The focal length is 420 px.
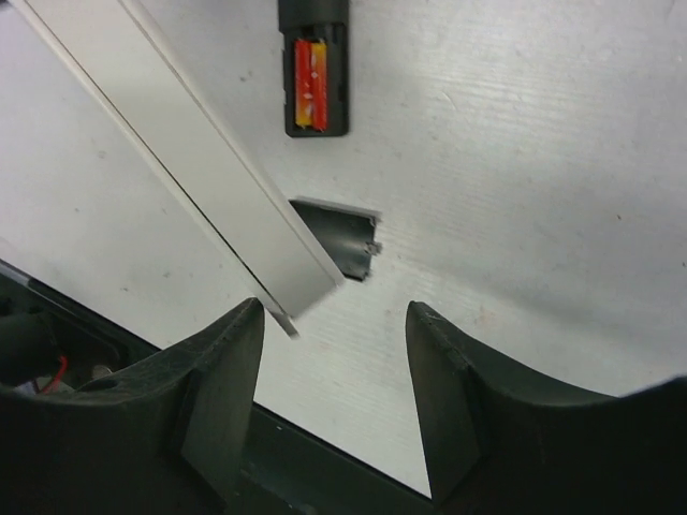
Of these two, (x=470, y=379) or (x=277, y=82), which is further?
(x=277, y=82)

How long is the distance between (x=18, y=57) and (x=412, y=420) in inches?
16.04

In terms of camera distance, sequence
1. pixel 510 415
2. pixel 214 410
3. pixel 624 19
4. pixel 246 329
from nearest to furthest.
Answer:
1. pixel 510 415
2. pixel 214 410
3. pixel 246 329
4. pixel 624 19

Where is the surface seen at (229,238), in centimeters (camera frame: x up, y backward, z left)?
(0.5, -12.3, 3.3)

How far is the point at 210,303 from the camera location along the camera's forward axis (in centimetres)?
30.4

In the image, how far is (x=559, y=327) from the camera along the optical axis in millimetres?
207

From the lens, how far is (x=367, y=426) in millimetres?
269

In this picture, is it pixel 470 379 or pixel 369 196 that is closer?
pixel 470 379

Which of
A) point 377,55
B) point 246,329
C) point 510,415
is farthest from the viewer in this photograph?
point 377,55

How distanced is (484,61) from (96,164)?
0.289 m

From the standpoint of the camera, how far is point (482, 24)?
19.4cm

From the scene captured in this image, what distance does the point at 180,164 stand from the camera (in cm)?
11.5

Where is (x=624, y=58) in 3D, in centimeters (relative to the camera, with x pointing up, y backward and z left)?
(8.3, -17.4, -11.8)

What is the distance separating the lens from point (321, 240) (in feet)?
0.810

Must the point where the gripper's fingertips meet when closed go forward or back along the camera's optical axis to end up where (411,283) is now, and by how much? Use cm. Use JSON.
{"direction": "forward", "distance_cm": 8.6}

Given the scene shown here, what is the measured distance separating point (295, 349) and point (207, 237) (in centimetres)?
9.8

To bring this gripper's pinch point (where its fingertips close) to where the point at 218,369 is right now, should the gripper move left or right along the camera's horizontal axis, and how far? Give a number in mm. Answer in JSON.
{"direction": "left", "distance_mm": 24}

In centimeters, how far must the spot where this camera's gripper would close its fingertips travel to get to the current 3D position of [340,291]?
10.7

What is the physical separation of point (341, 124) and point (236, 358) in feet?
0.497

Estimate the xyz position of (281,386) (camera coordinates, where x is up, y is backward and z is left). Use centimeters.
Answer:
(-9.0, -29.2, 4.1)

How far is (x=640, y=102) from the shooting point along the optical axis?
17.5 centimetres

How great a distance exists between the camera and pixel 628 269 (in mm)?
190

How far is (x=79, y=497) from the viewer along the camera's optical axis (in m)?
0.050

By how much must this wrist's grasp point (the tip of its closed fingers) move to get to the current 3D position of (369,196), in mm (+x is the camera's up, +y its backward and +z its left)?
(52, -86, -19)

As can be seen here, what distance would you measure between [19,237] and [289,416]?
1.017ft

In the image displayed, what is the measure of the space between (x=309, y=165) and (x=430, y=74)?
0.083 meters
